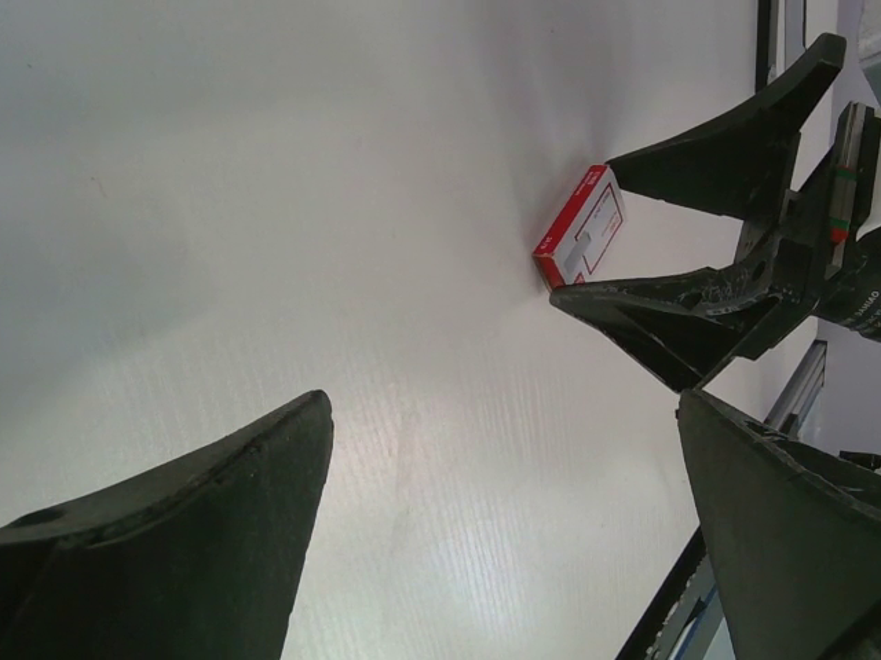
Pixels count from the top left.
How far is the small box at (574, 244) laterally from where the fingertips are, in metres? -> right: 0.03
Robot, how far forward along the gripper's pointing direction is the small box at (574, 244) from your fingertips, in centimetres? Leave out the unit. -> 14
